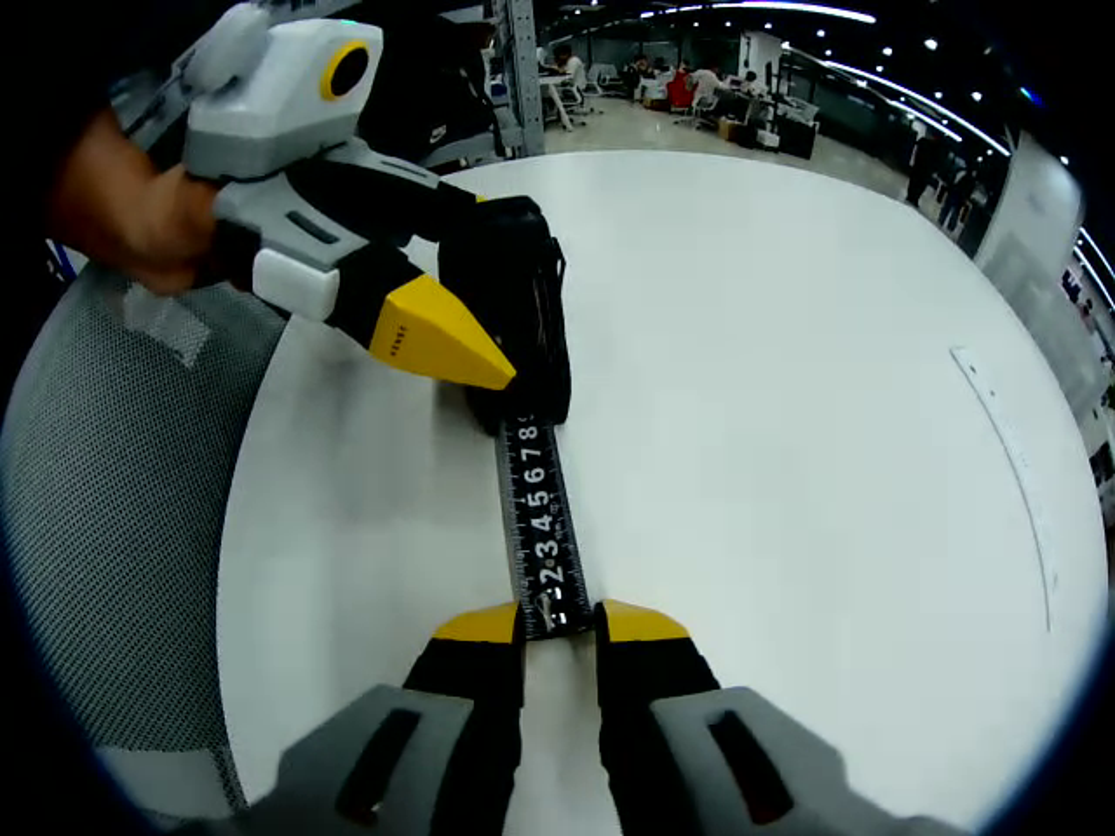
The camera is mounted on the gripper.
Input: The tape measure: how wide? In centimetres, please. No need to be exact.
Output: Approx. 2 cm.
